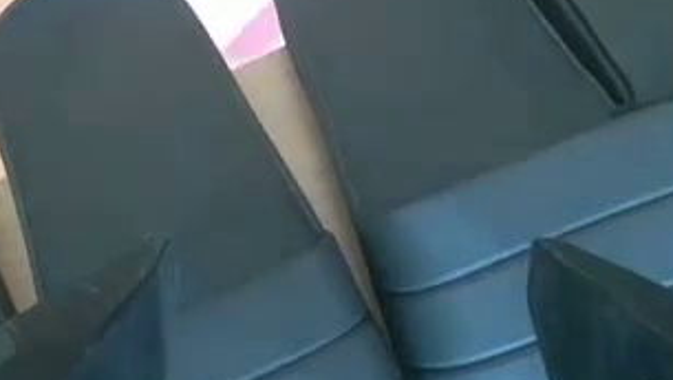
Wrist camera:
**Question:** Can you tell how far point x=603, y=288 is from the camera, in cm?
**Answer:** Around 8.8cm

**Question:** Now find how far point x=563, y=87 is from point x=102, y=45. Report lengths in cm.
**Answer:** Around 14.4cm

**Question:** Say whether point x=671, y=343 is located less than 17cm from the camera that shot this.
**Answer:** Yes

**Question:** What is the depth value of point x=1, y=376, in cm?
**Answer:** Around 6.3cm

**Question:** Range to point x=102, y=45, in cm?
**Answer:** Around 22.0cm

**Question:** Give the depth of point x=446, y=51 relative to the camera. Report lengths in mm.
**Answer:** Around 226mm

